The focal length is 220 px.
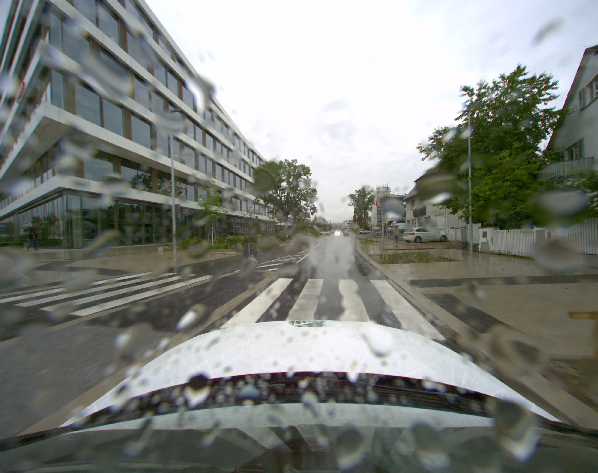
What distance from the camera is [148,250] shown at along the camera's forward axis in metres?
16.3

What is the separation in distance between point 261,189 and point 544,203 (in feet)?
105

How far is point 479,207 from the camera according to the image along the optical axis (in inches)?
496

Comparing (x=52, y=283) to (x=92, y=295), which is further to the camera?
(x=52, y=283)

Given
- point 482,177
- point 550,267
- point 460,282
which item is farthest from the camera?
point 482,177

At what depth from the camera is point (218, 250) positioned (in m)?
16.4

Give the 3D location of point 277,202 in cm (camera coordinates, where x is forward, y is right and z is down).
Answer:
(3778, -427, -549)

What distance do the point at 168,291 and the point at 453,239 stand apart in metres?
25.7

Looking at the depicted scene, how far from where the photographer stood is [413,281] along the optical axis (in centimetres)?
657

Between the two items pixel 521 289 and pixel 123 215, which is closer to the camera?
pixel 521 289

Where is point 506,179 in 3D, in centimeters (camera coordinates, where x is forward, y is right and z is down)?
(1276, 1160, -311)

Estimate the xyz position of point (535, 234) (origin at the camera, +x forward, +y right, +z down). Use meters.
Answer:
(9.15, 9.50, -0.01)

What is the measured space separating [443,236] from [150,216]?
48.6 meters

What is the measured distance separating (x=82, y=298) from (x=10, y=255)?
85.7ft

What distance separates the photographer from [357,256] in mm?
11874

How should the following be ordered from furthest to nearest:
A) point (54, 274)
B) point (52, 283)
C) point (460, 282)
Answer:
point (54, 274), point (52, 283), point (460, 282)

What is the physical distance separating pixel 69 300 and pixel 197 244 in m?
12.9

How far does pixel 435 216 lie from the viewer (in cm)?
2704

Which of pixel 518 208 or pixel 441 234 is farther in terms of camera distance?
pixel 441 234

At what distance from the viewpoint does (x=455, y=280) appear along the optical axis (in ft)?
20.6

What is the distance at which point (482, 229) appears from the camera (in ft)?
40.7

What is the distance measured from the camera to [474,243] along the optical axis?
13362 millimetres

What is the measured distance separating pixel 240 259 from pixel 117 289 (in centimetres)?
1107
